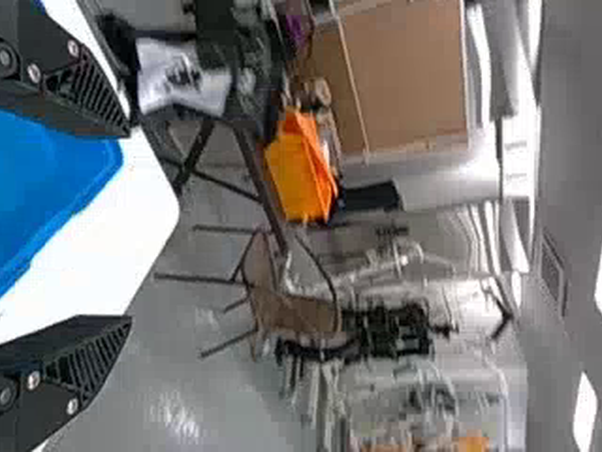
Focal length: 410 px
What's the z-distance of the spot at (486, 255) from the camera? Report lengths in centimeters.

I'd estimate 500.5 cm.

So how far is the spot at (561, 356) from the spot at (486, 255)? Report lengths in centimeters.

About 136.4 cm.

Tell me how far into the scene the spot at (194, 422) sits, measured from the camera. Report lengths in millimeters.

The spot at (194, 422) sits about 2053 mm away.

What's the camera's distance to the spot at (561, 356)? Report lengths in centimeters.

Looks like 481.2 cm.

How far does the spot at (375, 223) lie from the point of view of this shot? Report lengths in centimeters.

501.4 cm, roughly.

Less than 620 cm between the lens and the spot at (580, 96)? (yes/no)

Yes.

